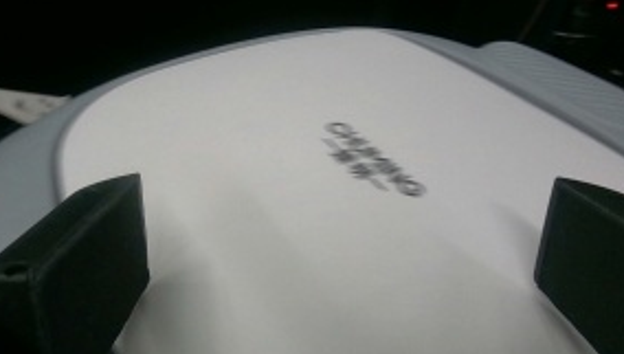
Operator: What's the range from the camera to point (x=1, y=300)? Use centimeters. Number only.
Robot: 6.0
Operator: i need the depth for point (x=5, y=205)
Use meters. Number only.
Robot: 0.125
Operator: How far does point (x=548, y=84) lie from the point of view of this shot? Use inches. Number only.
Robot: 7.0
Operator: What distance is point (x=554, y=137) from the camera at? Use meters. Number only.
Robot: 0.157
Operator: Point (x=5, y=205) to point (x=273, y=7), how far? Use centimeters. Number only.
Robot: 139.5
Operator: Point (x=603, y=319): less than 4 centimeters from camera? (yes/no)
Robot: No.
